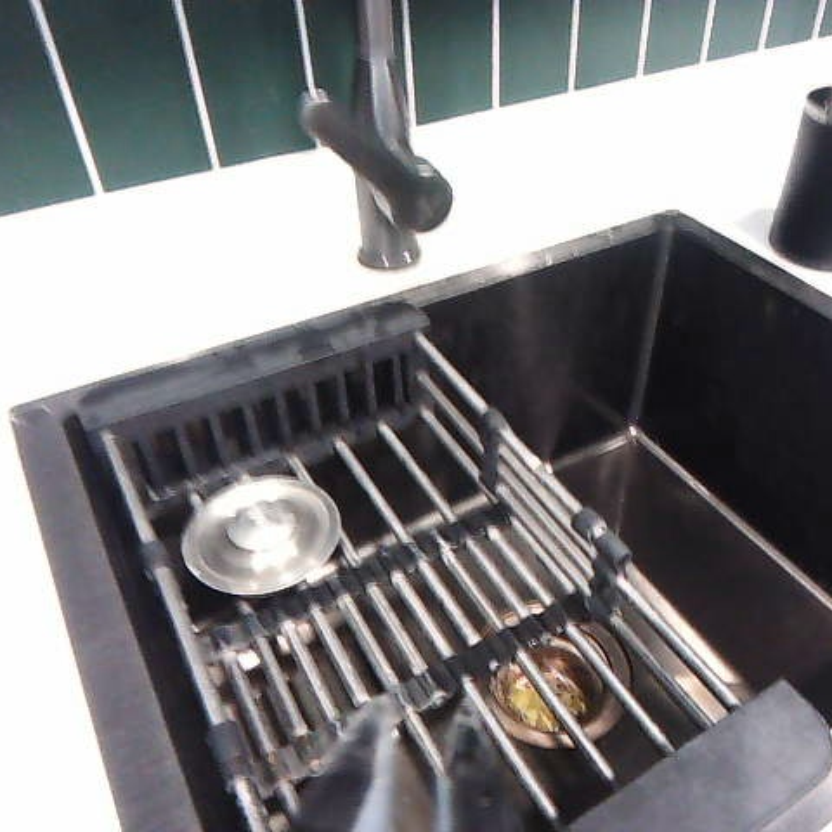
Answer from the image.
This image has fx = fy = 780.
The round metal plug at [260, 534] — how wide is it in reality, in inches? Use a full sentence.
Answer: The physical width of the round metal plug at [260, 534] comes out to 3.4 inches.
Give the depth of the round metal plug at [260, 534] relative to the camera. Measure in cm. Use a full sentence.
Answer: The distance from the camera to the round metal plug at [260, 534] is 44.3 centimetres.
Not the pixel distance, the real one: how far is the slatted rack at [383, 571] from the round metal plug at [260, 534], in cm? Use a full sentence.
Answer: The Euclidean distance from the slatted rack at [383, 571] to the round metal plug at [260, 534] measures 7.2 centimetres.
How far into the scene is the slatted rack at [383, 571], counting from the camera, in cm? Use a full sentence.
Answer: In camera coordinates, the slatted rack at [383, 571] has a depth of 44.7 centimetres.
